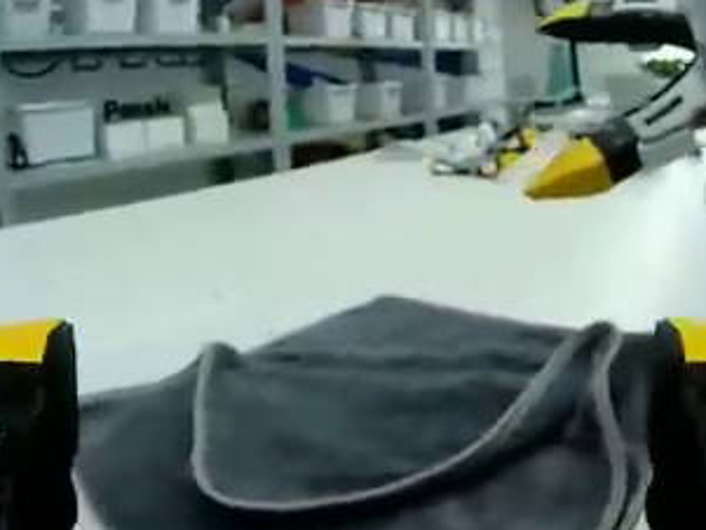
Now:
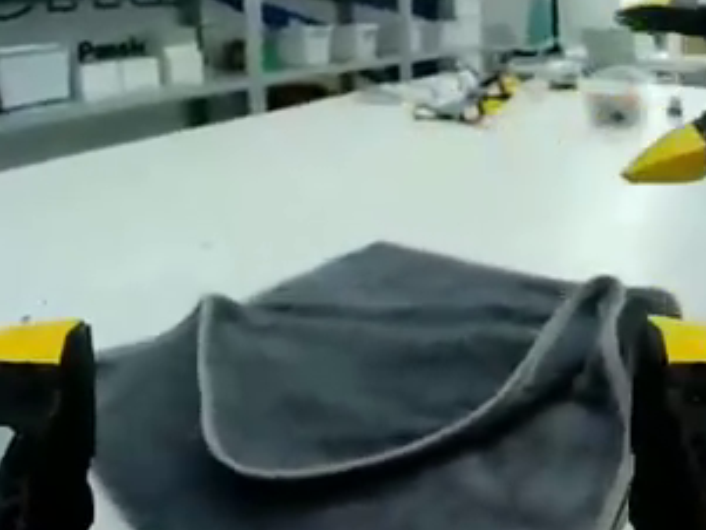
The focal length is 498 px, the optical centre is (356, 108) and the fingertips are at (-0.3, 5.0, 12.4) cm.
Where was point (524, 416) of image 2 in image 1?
[509, 461]
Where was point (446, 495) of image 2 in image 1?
out of view
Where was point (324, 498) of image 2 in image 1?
out of view
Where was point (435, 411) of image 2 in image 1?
[420, 454]
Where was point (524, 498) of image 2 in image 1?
out of view
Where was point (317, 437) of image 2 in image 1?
[303, 474]
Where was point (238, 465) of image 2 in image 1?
[223, 498]
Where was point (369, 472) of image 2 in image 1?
[351, 509]
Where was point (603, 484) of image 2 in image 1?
[586, 527]
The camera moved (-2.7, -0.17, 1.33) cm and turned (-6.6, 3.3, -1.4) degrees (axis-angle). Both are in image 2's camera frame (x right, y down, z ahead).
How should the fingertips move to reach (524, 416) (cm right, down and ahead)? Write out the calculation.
Match in image 1: (509, 461)
Lens distortion: large, but it mostly cancels out here
Without the rotation = (509, 461) rotated by (6.6, -3.3, 1.4) degrees = (461, 380)
Shift in x = 461 - 524 = -63 px
Pixels from centre = 461 - 356 = 105 px
Depth = (focal length * move right - pixels from centre * move ahead) / shift = (498 * (-2.7) - 105 * 1.33) / (-63) = (-1344.6 - 139.65) / (-63) = -1484.25 / (-63) = 23.6 cm
Right of the camera ~ 9.7 cm
Down from the camera ~ 17.8 cm
Offset = (right, down, depth) - fingertips = (9.7, 17.8, 23.6) - (-0.3, 5.0, 12.4) = (10.0, 12.8, 11.2) cm
Would closing now pinch that exact spot? no
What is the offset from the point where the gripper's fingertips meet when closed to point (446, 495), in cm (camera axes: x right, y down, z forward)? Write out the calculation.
Match in image 1: out of view, so can't triangulate
Estimated depth ~ 19.3 cm
Right of the camera ~ 4.6 cm
Down from the camera ~ 19.6 cm
Offset = (right, down, depth) - fingertips = (4.6, 19.6, 19.3) - (-0.3, 5.0, 12.4) = (4.9, 14.6, 6.9) cm
Would closing now pinch that exact spot? no
